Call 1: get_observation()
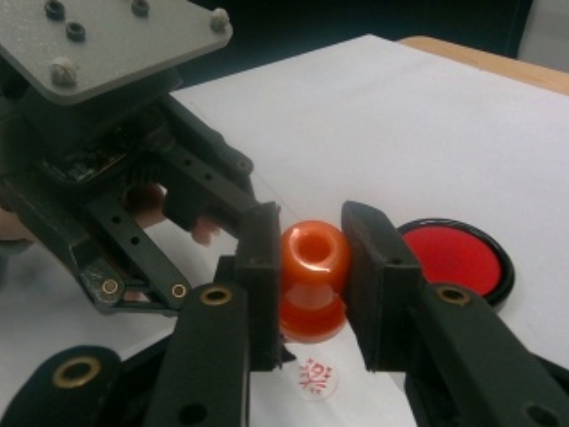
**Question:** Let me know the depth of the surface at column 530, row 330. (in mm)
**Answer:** 190

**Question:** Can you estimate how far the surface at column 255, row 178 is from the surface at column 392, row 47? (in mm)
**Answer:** 325

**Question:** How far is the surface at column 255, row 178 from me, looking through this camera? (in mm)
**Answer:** 317

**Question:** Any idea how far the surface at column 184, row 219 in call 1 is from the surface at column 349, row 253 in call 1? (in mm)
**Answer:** 117

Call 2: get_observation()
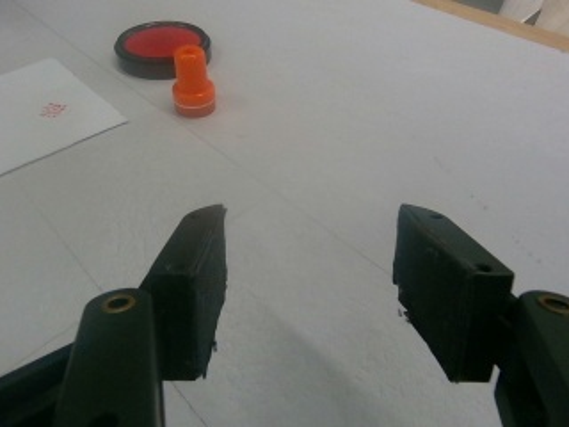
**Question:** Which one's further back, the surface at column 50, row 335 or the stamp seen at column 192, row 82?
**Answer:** stamp seen at column 192, row 82

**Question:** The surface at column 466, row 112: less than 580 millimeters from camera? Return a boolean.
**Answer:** True

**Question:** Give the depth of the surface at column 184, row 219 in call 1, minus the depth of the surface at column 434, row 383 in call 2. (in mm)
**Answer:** 44

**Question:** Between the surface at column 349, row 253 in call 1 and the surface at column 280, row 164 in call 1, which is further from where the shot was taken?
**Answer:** surface at column 280, row 164 in call 1

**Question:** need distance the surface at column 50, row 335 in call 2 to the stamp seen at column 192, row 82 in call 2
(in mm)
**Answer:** 152

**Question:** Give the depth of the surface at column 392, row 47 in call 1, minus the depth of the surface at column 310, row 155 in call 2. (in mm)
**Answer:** 296

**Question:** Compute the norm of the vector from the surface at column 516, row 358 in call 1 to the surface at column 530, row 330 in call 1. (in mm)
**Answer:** 167

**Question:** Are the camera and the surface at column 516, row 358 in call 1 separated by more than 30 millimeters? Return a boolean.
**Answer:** True

